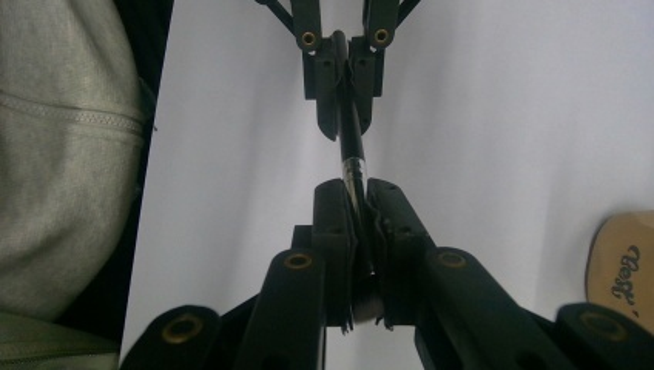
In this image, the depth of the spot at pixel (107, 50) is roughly 26.2 cm.
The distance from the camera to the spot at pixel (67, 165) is 23.6 cm.
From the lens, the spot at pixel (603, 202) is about 23.2 cm away.
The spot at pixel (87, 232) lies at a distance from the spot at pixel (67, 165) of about 5.1 cm.
